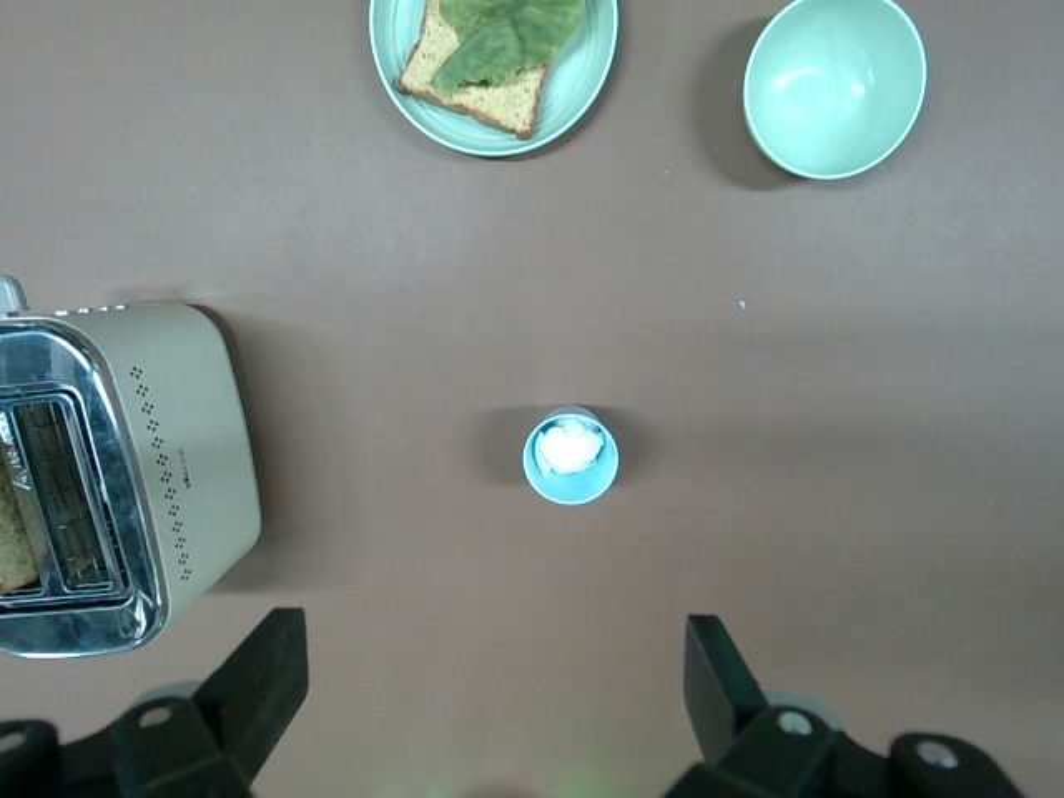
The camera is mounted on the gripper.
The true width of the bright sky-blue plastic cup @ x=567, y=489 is eight centimetres.
